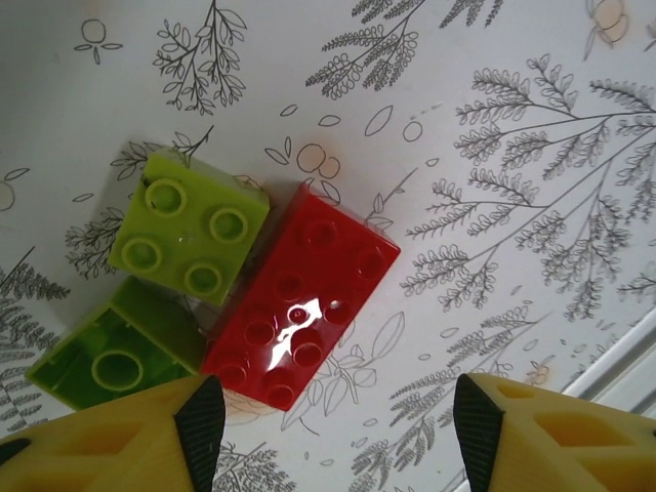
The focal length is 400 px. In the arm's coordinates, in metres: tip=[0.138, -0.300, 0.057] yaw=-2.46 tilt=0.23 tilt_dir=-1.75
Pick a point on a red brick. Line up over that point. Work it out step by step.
Red brick: at (299, 297)
Spot straight below the gripper: (323, 340)
Gap right in the picture ≈ -0.006 m
Gap up in the picture ≈ 0.014 m
Picture right, in the arm's axes = (cos(yaw), sin(yaw)) = (cos(-2.46), sin(-2.46)) = (-0.777, -0.630)
Picture up, in the arm's axes = (-sin(yaw), cos(yaw)) = (0.630, -0.777)
Move = gap right × picture right + gap up × picture up = -0.006 × (-0.777, -0.630) + 0.014 × (0.630, -0.777) = (0.013, -0.007) m
New position = tip + move = (0.138, -0.300) + (0.013, -0.007) = (0.151, -0.307) m
Length of the move = √(0.013² + (-0.007)²) = 0.015 m
Lined up before moving (within 0.02 m)? 0.015 < 0.02, so yes
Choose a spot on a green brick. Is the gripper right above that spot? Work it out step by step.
Green brick: at (190, 223)
Spot straight below the gripper: (323, 340)
Gap right in the picture ≈ -0.034 m
Gap up in the picture ≈ 0.036 m
Picture right, in the arm's axes = (cos(yaw), sin(yaw)) = (cos(-2.46), sin(-2.46)) = (-0.777, -0.630)
Picture up, in the arm's axes = (-sin(yaw), cos(yaw)) = (0.630, -0.777)
Move = gap right × picture right + gap up × picture up = -0.034 × (-0.777, -0.630) + 0.036 × (0.630, -0.777) = (0.049, -0.007) m
New position = tip + move = (0.138, -0.300) + (0.049, -0.007) = (0.187, -0.307) m
Length of the move = √(0.049² + (-0.007)²) = 0.049 m
Lined up (within 0.02 m)? 0.049 ≥ 0.02, so no
